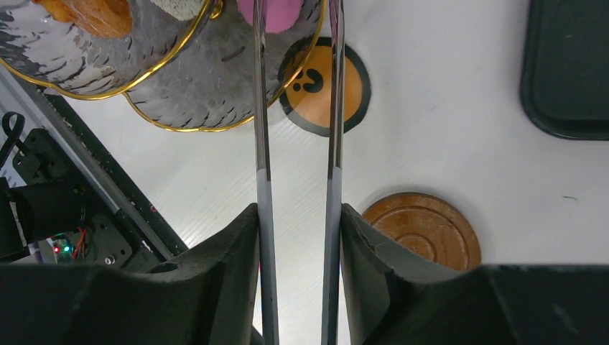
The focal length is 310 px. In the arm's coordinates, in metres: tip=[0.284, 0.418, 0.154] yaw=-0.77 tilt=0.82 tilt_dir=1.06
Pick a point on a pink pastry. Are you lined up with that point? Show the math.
Pink pastry: at (278, 16)
Where the gripper would land, going straight down: (342, 177)
Offset right in the picture: about -0.047 m
Offset up in the picture: about 0.132 m
Picture right, in the arm's axes = (cos(yaw), sin(yaw)) = (cos(-0.77), sin(-0.77)) = (0.718, -0.696)
Picture up, in the arm's axes = (-sin(yaw), cos(yaw)) = (0.696, 0.718)
Move = offset right * picture right + offset up * picture up = -0.047 * (0.718, -0.696) + 0.132 * (0.696, 0.718) = (0.058, 0.127) m
Target = tip + move = (0.284, 0.418) + (0.058, 0.127) = (0.342, 0.545) m
Length of the move = sqrt(0.058^2 + 0.127^2) = 0.140 m
Lined up (within 0.02 m)? 0.140 >= 0.02, so no
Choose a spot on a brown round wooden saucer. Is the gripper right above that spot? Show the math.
Brown round wooden saucer: at (413, 217)
Where the gripper would land, going straight down: (342, 177)
Offset right in the picture: about 0.062 m
Offset up in the picture: about -0.032 m
Picture right, in the arm's axes = (cos(yaw), sin(yaw)) = (cos(-0.77), sin(-0.77)) = (0.718, -0.696)
Picture up, in the arm's axes = (-sin(yaw), cos(yaw)) = (0.696, 0.718)
Move = offset right * picture right + offset up * picture up = 0.062 * (0.718, -0.696) + (-0.032) * (0.696, 0.718) = (0.022, -0.066) m
Target = tip + move = (0.284, 0.418) + (0.022, -0.066) = (0.306, 0.352) m
Length of the move = sqrt(0.022^2 + (-0.066)^2) = 0.070 m
Lined up (within 0.02 m)? 0.070 >= 0.02, so no
